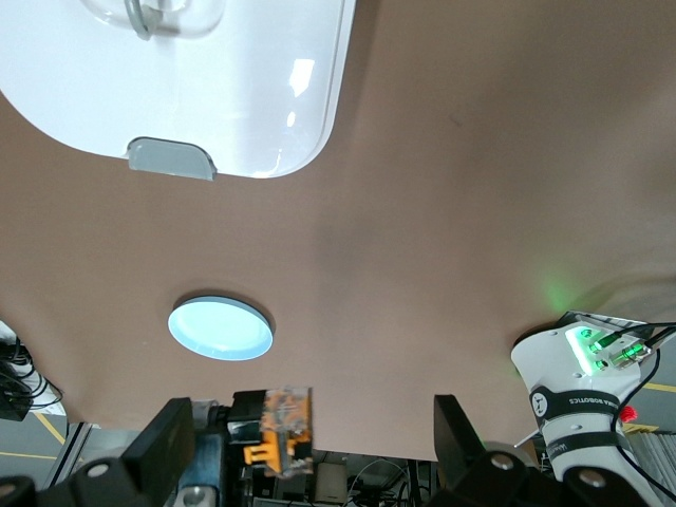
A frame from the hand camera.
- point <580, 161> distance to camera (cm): 47.4
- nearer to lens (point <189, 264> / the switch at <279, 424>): switch at <279, 424>
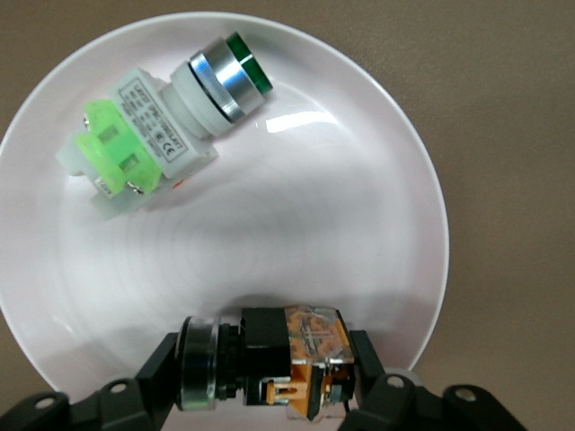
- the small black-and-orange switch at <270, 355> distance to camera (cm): 12.5
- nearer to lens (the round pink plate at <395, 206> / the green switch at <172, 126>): green switch
